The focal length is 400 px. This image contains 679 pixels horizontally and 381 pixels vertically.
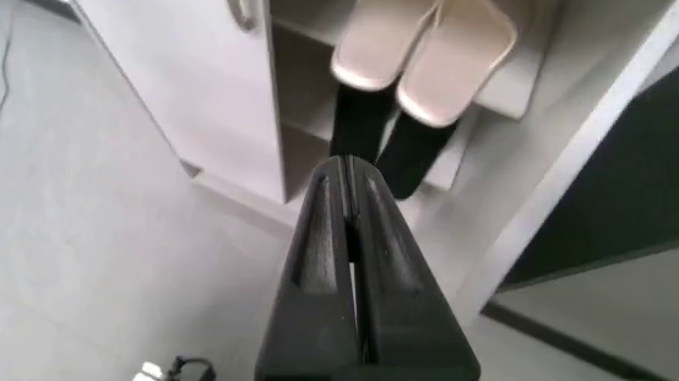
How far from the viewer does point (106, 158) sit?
3.322 feet

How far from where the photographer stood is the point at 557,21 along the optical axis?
0.456m

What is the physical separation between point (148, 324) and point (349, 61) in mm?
820

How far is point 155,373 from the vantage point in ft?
2.943

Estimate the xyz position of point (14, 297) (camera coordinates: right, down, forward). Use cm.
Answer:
(-80.3, 26.3, 93.1)

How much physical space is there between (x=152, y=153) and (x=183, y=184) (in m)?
0.117

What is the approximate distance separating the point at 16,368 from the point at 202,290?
0.459 m

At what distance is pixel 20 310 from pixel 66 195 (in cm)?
29.8

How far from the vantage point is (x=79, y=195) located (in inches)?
38.80

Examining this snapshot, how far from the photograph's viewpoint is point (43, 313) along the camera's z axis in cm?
92.3

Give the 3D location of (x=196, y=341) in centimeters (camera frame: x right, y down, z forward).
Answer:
(-33.9, 35.8, 92.5)

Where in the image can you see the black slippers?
(398, 145)

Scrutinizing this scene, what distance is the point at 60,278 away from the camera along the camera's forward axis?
3.108 ft

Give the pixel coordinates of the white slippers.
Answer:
(423, 47)

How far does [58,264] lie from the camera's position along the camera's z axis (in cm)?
95.6

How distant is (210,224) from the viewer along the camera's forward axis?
3.248 feet
